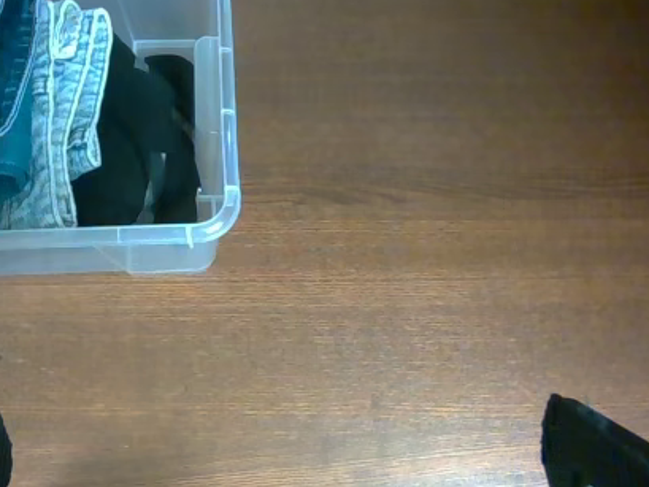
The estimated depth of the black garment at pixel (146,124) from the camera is 0.39 m.
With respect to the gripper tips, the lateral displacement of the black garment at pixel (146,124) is 0.08 m left.
